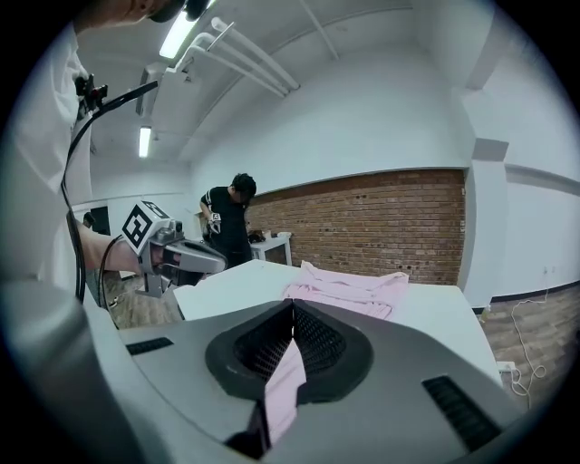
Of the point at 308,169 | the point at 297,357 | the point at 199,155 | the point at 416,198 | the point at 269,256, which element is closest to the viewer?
the point at 297,357

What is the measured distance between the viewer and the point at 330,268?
1.71 meters

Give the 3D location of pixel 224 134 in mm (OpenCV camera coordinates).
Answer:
(-1382, -2002, 2213)

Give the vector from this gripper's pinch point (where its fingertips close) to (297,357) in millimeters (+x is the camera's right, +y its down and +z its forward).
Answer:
(17, 227, 143)

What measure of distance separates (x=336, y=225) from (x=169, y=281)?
156.6 centimetres

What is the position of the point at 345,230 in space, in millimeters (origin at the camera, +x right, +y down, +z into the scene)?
(600, -44, 1514)

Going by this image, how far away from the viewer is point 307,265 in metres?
0.72

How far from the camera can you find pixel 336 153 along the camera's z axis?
4.198 ft

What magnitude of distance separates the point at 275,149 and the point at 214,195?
3.370ft

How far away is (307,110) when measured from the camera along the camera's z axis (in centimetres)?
130.9

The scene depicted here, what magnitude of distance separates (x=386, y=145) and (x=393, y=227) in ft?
2.67

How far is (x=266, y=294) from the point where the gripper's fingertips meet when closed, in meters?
0.49

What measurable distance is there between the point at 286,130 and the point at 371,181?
121.4cm

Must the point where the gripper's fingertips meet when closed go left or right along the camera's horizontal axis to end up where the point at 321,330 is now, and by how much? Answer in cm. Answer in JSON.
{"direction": "right", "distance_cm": 2.3}

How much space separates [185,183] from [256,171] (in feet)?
10.42

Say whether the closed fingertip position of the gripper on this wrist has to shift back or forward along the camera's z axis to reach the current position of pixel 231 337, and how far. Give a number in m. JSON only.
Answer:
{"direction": "back", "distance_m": 0.055}

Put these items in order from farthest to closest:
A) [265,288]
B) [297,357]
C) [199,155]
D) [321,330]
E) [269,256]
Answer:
[199,155] → [269,256] → [265,288] → [297,357] → [321,330]

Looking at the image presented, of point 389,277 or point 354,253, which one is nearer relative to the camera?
point 389,277

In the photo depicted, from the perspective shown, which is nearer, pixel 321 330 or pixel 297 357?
pixel 321 330

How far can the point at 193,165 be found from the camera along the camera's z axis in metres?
3.24

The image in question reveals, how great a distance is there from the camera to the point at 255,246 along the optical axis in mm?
1557

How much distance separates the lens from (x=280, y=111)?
148.9 cm

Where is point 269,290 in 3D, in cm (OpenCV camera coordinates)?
(-10.6, 24.9, 58.1)

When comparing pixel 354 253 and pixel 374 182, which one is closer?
pixel 374 182

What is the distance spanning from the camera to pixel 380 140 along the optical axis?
1.02 meters

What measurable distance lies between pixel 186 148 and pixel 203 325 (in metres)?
4.39

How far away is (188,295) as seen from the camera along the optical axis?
532mm
